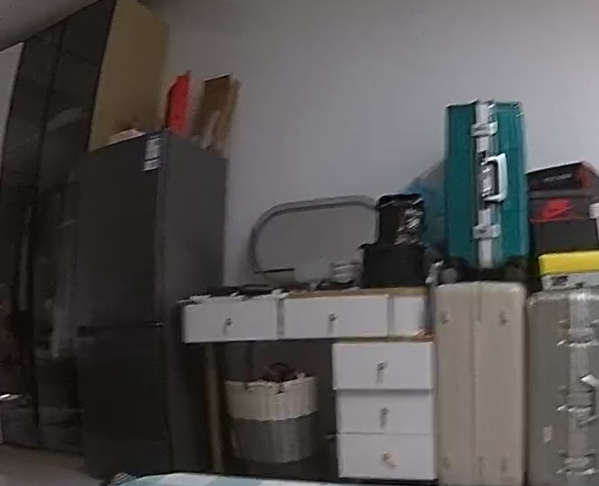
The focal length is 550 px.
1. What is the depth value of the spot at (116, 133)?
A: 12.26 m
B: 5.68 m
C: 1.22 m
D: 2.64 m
D
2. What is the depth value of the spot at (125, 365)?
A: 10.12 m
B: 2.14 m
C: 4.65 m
B
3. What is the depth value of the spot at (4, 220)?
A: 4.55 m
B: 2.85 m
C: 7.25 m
B
